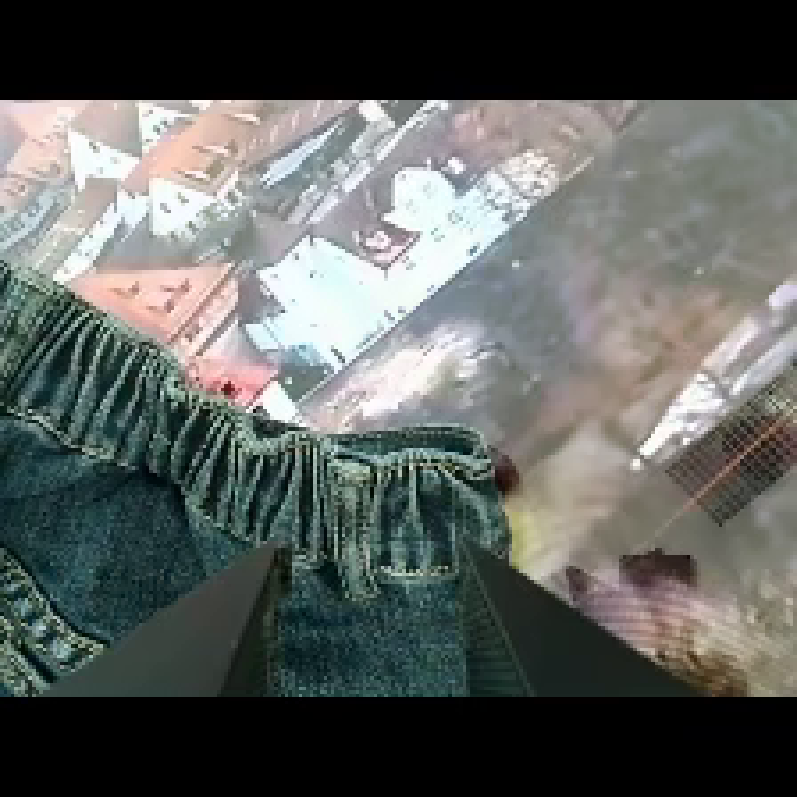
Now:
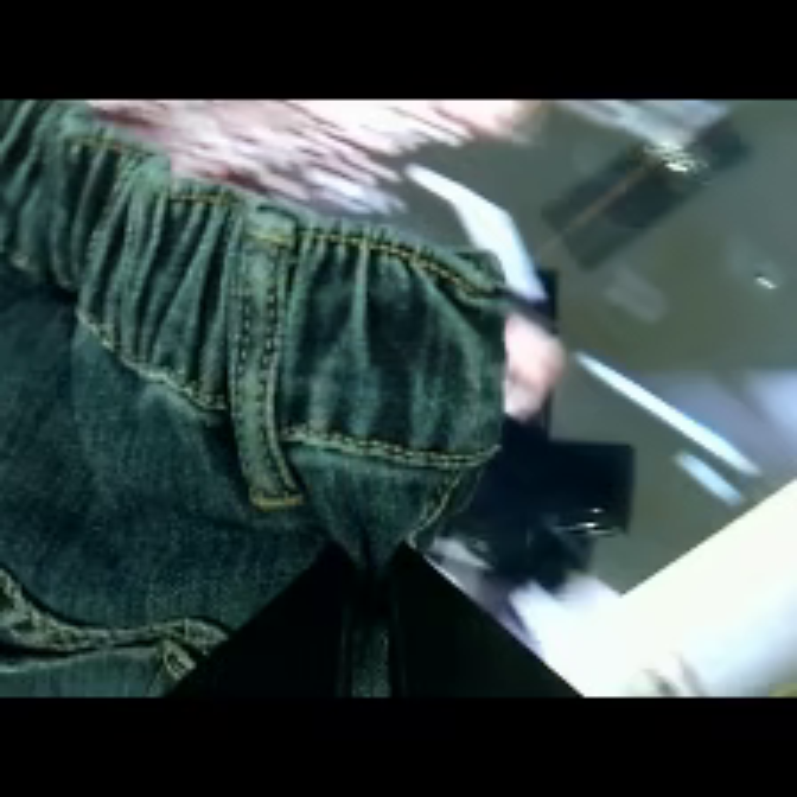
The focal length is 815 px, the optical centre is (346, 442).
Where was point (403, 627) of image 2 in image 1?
on the gripper
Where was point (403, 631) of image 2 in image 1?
on the gripper
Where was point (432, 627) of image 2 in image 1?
on the gripper
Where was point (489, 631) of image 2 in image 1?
on the gripper
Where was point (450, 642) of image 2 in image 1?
on the gripper
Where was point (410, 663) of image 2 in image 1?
on the gripper
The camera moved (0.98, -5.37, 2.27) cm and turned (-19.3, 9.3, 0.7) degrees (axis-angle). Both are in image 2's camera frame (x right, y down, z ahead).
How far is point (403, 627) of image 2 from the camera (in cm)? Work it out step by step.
Same point in image 1: it moves with the camera, so can't triangulate
Depth ~ 11.9 cm
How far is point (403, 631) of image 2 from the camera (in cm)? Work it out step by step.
Same point in image 1: it moves with the camera, so can't triangulate
Depth ~ 11.8 cm
